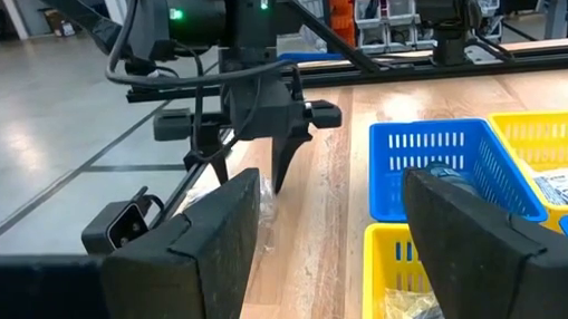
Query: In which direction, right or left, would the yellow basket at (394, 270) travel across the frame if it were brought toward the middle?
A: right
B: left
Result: B
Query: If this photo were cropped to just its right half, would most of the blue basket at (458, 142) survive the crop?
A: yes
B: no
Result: A
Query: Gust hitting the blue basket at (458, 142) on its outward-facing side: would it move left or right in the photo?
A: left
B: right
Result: A
